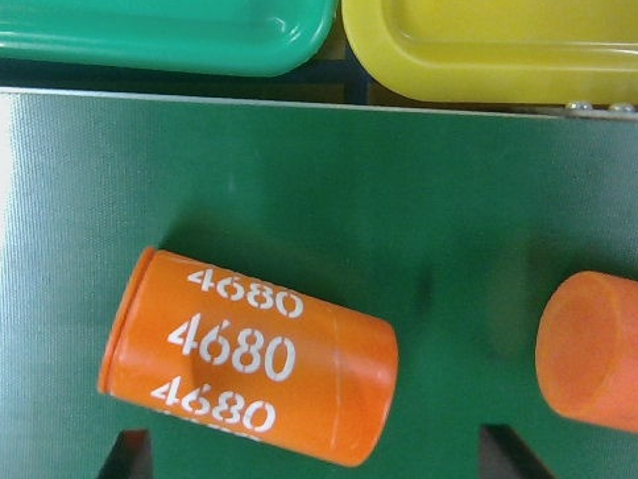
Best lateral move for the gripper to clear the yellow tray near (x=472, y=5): left.
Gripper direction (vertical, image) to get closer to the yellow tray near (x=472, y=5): up.
